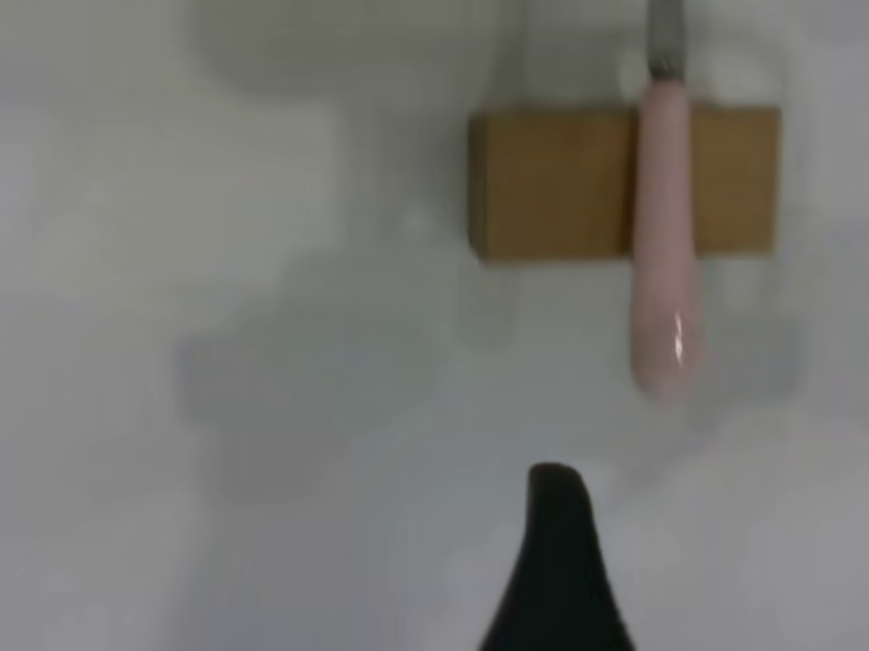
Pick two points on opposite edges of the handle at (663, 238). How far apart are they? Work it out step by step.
Actual span ≈ 1.2 cm
Opposite edges: (634, 238), (693, 238)
Span in pixels = 693 - 634 = 59 px
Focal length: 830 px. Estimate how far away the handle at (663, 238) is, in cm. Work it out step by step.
Depth = focal length × actual span / span in pixels = 830 × 1.2 / 59 = 16.9 cm
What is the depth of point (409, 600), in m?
0.235
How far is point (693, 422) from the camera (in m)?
0.232
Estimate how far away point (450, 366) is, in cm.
22.3
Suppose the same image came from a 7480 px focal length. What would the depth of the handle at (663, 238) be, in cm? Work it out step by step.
Depth = focal length × actual span / span in pixels = 7480 × 1.2 / 59 = 152.1 cm
